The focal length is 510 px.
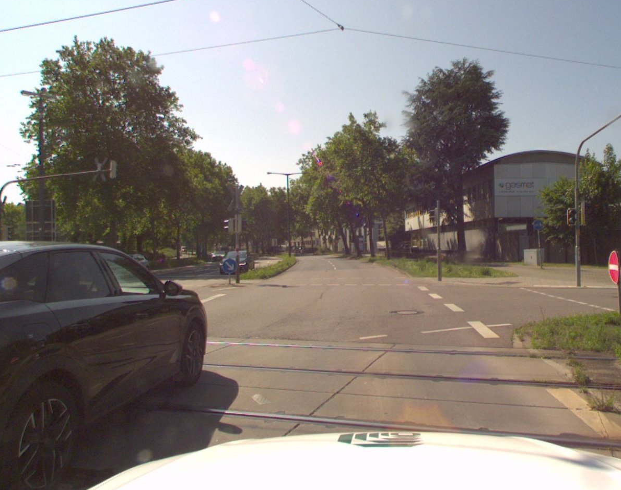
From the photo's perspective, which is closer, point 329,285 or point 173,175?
point 329,285

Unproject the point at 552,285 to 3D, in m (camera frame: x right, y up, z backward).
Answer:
(8.67, -1.43, -17.11)

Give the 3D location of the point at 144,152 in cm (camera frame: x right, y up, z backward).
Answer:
(-1188, 673, -3885)

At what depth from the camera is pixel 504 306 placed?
11.7m

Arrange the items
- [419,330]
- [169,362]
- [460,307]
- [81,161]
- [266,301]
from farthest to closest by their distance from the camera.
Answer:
[81,161] → [266,301] → [460,307] → [419,330] → [169,362]

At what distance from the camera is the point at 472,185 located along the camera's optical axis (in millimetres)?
43204

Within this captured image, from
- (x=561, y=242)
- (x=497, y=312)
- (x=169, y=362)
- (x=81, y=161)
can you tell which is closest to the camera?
(x=169, y=362)

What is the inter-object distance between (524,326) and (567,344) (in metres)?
1.61

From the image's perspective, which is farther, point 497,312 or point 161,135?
point 161,135

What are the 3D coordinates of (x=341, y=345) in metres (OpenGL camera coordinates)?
(0.52, -1.54, -7.92)

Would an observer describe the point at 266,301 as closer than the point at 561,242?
Yes

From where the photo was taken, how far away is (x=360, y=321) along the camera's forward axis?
9.97m

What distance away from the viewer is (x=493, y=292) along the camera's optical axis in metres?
15.3

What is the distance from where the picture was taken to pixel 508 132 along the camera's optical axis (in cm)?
4173

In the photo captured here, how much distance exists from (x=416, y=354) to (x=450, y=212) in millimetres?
36793

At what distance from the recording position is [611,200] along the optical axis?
99.1 feet

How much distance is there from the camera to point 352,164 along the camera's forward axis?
4176 cm

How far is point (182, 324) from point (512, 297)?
10423 millimetres

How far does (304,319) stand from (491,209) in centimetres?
3758

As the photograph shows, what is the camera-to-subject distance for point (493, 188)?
1704 inches

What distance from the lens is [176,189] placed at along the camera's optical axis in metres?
44.3

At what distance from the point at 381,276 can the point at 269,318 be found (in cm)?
1374

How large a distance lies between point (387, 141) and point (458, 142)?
663 centimetres
